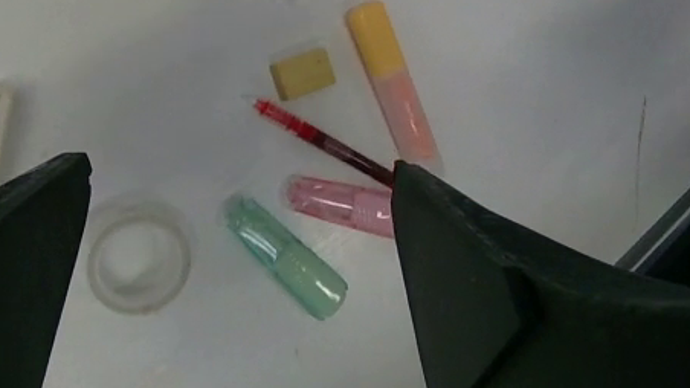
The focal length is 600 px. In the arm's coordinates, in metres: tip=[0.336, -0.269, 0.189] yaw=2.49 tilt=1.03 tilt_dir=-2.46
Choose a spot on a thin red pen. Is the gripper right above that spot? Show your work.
Thin red pen: pixel (272, 112)
Where the gripper would land: (125, 170)
Offset right in the picture ≈ 0.079 m
Offset up in the picture ≈ 0.033 m
Picture right, in the arm's axes = (cos(yaw), sin(yaw)) = (cos(2.49), sin(2.49)) = (-0.795, 0.606)
Picture up, in the arm's axes = (-sin(yaw), cos(yaw)) = (-0.606, -0.795)
Move = offset right × picture right + offset up × picture up = 0.079 × (-0.795, 0.606) + 0.033 × (-0.606, -0.795) = (-0.083, 0.022) m
New position = tip + move = (0.336, -0.269) + (-0.083, 0.022) = (0.253, -0.247) m
Distance to move = √((-0.083)² + 0.022²) = 0.086 m
Lined up (within 0.02 m)? 0.086 ≥ 0.02, so no
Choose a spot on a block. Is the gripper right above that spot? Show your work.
Block: pixel (303, 74)
Where the gripper would land: (125, 170)
Offset right in the picture ≈ 0.094 m
Offset up in the picture ≈ 0.054 m
Picture right, in the arm's axes = (cos(yaw), sin(yaw)) = (cos(2.49), sin(2.49)) = (-0.795, 0.606)
Picture up, in the arm's axes = (-sin(yaw), cos(yaw)) = (-0.606, -0.795)
Move = offset right × picture right + offset up × picture up = 0.094 × (-0.795, 0.606) + 0.054 × (-0.606, -0.795) = (-0.107, 0.014) m
New position = tip + move = (0.336, -0.269) + (-0.107, 0.014) = (0.229, -0.255) m
Distance to move = √((-0.107)² + 0.014²) = 0.108 m
Lined up (within 0.02 m)? 0.108 ≥ 0.02, so no
